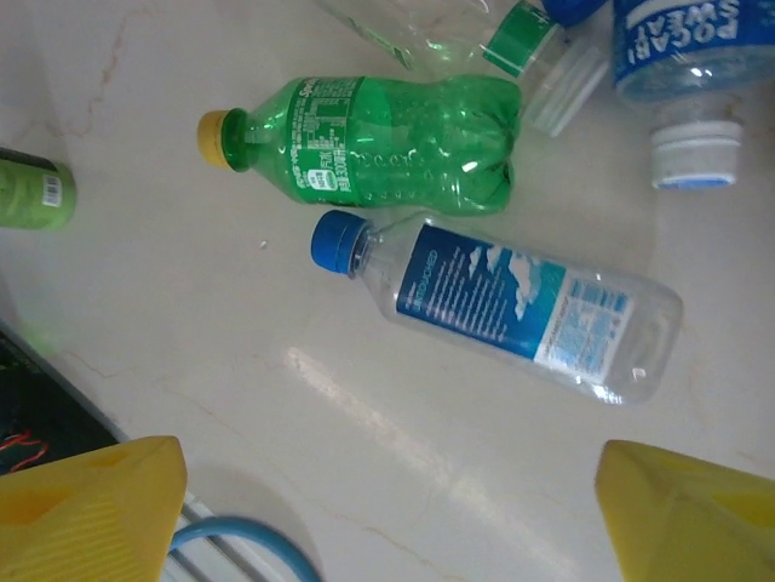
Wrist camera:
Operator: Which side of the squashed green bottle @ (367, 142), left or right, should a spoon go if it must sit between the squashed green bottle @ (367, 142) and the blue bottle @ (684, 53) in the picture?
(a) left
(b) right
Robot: b
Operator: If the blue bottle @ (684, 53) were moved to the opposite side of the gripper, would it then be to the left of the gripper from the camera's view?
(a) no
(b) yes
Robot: b
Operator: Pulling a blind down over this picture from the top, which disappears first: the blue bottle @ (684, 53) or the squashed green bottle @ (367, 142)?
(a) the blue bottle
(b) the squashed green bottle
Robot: a
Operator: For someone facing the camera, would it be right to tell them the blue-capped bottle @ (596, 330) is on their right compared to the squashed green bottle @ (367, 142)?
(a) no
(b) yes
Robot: a
